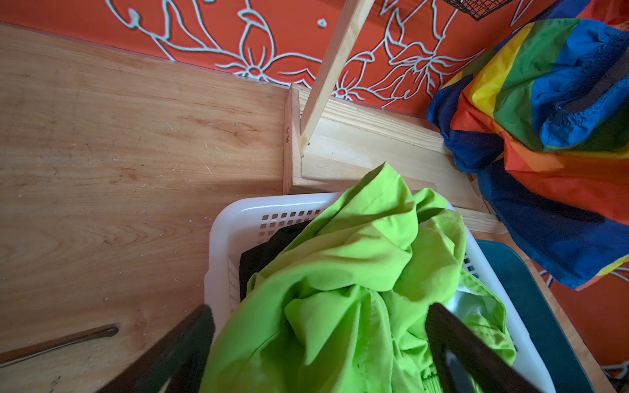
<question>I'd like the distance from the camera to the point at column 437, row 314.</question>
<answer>3.4 inches.</answer>
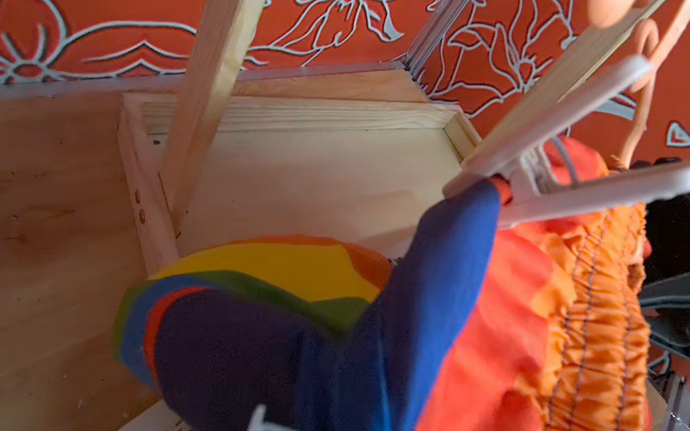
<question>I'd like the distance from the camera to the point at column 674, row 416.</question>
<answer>26.5 inches.</answer>
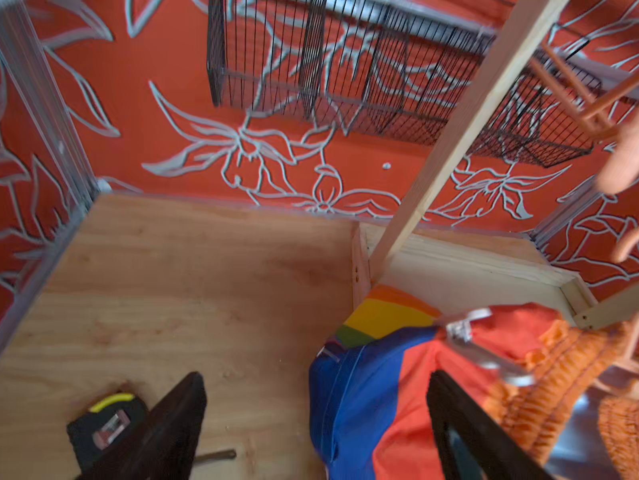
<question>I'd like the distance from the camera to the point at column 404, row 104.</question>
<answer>19.5 inches.</answer>
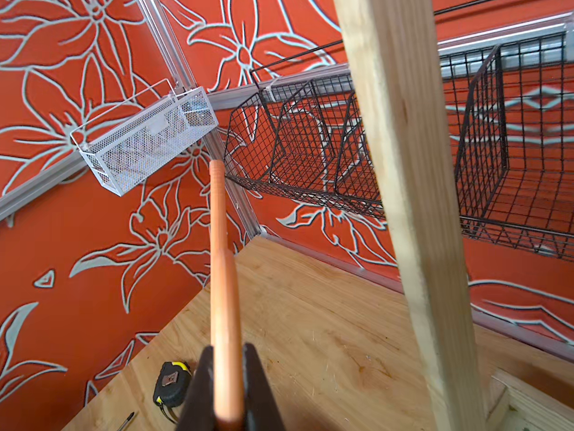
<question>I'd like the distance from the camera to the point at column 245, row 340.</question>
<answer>25.6 inches.</answer>
